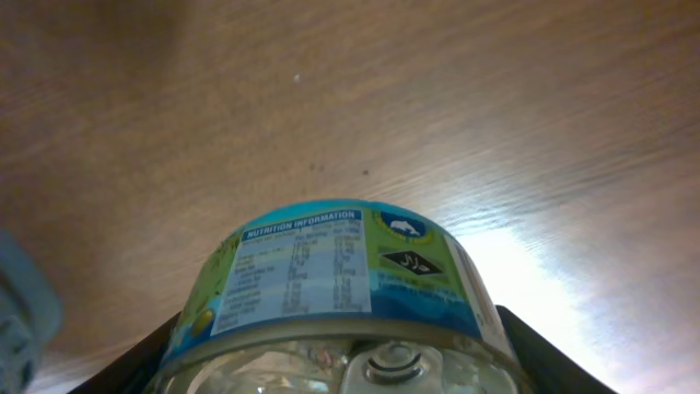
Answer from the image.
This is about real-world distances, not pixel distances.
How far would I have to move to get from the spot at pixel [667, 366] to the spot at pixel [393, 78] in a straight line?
The vector from the spot at pixel [667, 366] to the spot at pixel [393, 78] has a length of 390 mm.
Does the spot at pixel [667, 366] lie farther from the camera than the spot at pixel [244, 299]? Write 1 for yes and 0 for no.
1
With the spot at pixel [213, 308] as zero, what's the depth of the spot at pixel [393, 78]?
The depth of the spot at pixel [393, 78] exceeds that of the spot at pixel [213, 308] by 168 mm.
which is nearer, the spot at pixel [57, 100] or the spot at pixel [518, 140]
Of the spot at pixel [57, 100] and the spot at pixel [518, 140], the camera is closer to the spot at pixel [57, 100].
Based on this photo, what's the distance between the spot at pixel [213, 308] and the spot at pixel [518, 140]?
The straight-line distance between the spot at pixel [213, 308] and the spot at pixel [518, 140] is 249 mm.
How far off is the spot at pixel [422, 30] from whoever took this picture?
The distance between the lens and the spot at pixel [422, 30] is 223 mm.
